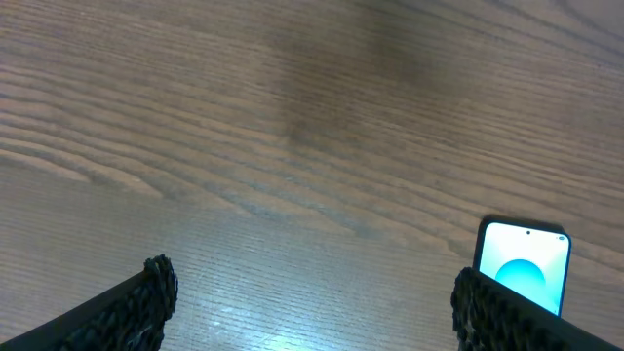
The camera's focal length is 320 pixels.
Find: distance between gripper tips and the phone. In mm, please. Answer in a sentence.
The phone is 244 millimetres away.
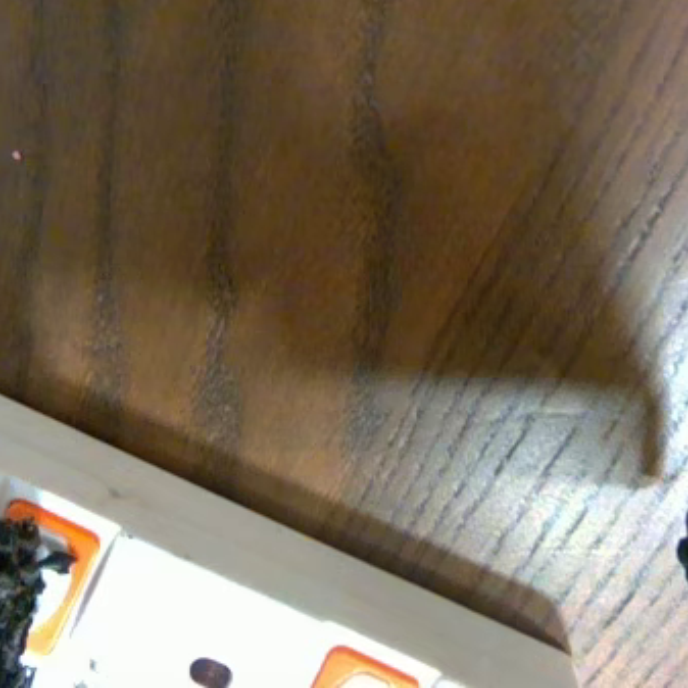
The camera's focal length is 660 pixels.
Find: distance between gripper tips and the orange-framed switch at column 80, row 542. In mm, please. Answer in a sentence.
The orange-framed switch at column 80, row 542 is 38 millimetres away.
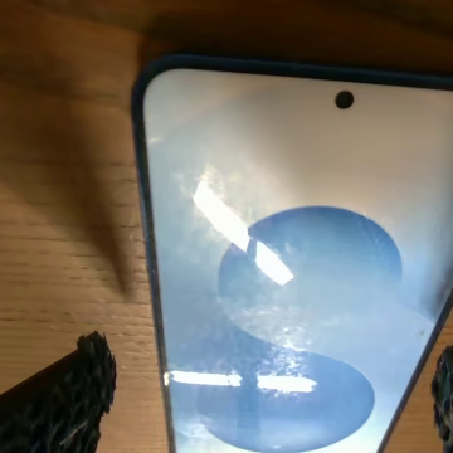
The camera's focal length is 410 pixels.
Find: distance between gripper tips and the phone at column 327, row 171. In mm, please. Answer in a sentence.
The phone is 48 millimetres away.
